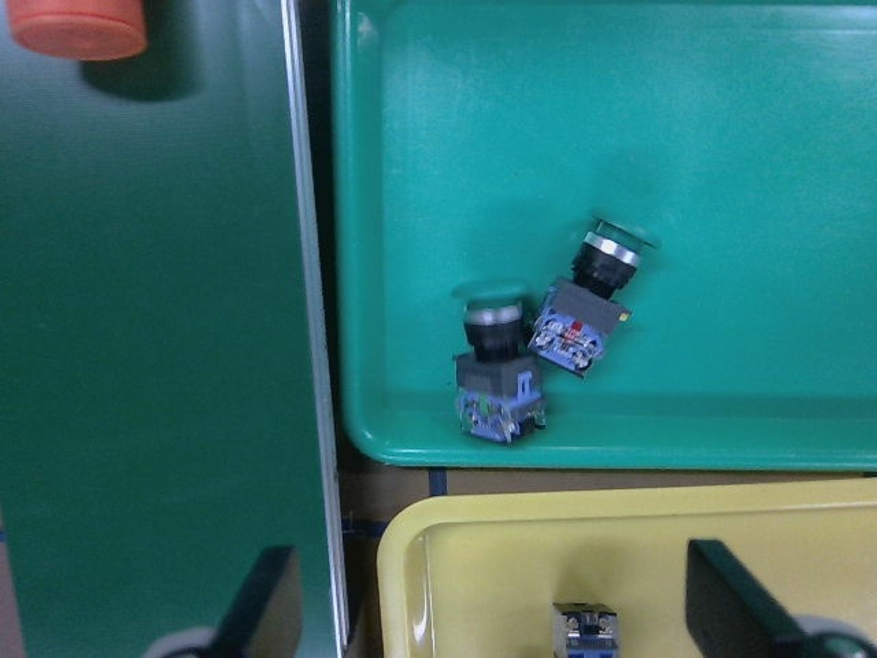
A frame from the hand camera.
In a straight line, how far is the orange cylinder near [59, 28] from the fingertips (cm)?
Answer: It measures 23.1 centimeters.
